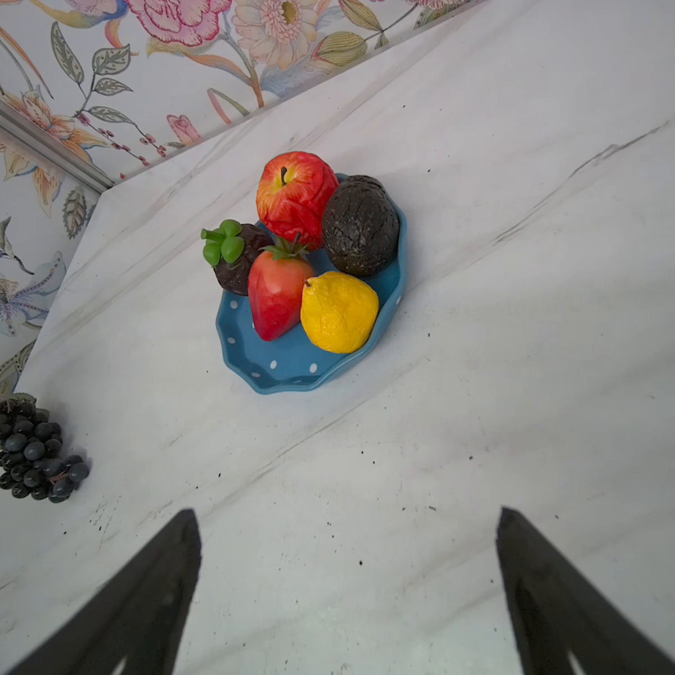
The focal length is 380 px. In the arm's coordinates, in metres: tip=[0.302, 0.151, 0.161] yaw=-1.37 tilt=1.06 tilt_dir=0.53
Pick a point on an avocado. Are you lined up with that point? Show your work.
Avocado: at (361, 223)
Where the gripper would land if it went straight down: (486, 546)
Error right in the image ≈ -0.037 m
Error up in the image ≈ 0.182 m
Image right, in the arm's axes = (cos(yaw), sin(yaw)) = (cos(-1.37), sin(-1.37)) = (0.199, -0.980)
Image up, in the arm's axes = (-sin(yaw), cos(yaw)) = (0.980, 0.199)
Move = error right × image right + error up × image up = -0.037 × (0.199, -0.980) + 0.182 × (0.980, 0.199) = (0.171, 0.072) m
Target = tip + move = (0.302, 0.151) + (0.171, 0.072) = (0.473, 0.223) m
Distance to move = √(0.171² + 0.072²) = 0.186 m
Lined up (within 0.02 m)? 0.186 ≥ 0.02, so no
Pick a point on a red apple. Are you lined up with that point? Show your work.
Red apple: at (297, 184)
Where the gripper would land if it went straight down: (486, 546)
Error right in the image ≈ -0.086 m
Error up in the image ≈ 0.232 m
Image right, in the arm's axes = (cos(yaw), sin(yaw)) = (cos(-1.37), sin(-1.37)) = (0.199, -0.980)
Image up, in the arm's axes = (-sin(yaw), cos(yaw)) = (0.980, 0.199)
Move = error right × image right + error up × image up = -0.086 × (0.199, -0.980) + 0.232 × (0.980, 0.199) = (0.210, 0.130) m
Target = tip + move = (0.302, 0.151) + (0.210, 0.130) = (0.512, 0.281) m
Distance to move = √(0.210² + 0.130²) = 0.247 m
Lined up (within 0.02 m)? 0.247 ≥ 0.02, so no
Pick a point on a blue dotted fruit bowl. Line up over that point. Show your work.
Blue dotted fruit bowl: at (286, 364)
Where the gripper would land if it went straight down: (486, 546)
Error right in the image ≈ -0.141 m
Error up in the image ≈ 0.127 m
Image right, in the arm's axes = (cos(yaw), sin(yaw)) = (cos(-1.37), sin(-1.37)) = (0.199, -0.980)
Image up, in the arm's axes = (-sin(yaw), cos(yaw)) = (0.980, 0.199)
Move = error right × image right + error up × image up = -0.141 × (0.199, -0.980) + 0.127 × (0.980, 0.199) = (0.096, 0.163) m
Target = tip + move = (0.302, 0.151) + (0.096, 0.163) = (0.398, 0.314) m
Distance to move = √(0.096² + 0.163²) = 0.189 m
Lined up before the move (within 0.02 m)? 0.189 ≥ 0.02, so no
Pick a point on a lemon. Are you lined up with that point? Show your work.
Lemon: at (338, 310)
Where the gripper would land if it went straight down: (486, 546)
Error right in the image ≈ -0.062 m
Error up in the image ≈ 0.130 m
Image right, in the arm's axes = (cos(yaw), sin(yaw)) = (cos(-1.37), sin(-1.37)) = (0.199, -0.980)
Image up, in the arm's axes = (-sin(yaw), cos(yaw)) = (0.980, 0.199)
Move = error right × image right + error up × image up = -0.062 × (0.199, -0.980) + 0.130 × (0.980, 0.199) = (0.115, 0.087) m
Target = tip + move = (0.302, 0.151) + (0.115, 0.087) = (0.417, 0.238) m
Distance to move = √(0.115² + 0.087²) = 0.144 m
Lined up (within 0.02 m)? 0.144 ≥ 0.02, so no
